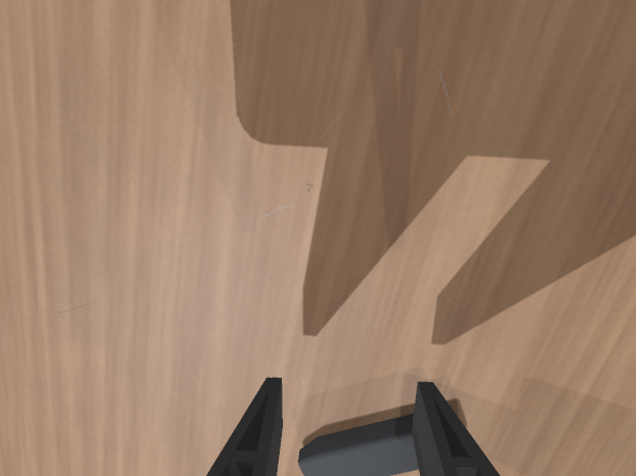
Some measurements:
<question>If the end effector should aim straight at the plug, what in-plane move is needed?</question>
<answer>To point right at the plug, I need to shift 4 mm right and 26 mm down.</answer>
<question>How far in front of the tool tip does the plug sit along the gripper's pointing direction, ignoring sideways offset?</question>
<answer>The approach depth from the fingertips to the plug is about 12 mm.</answer>
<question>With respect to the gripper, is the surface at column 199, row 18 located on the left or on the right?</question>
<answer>To line up with the surface at column 199, row 18, the gripper must shift left.</answer>
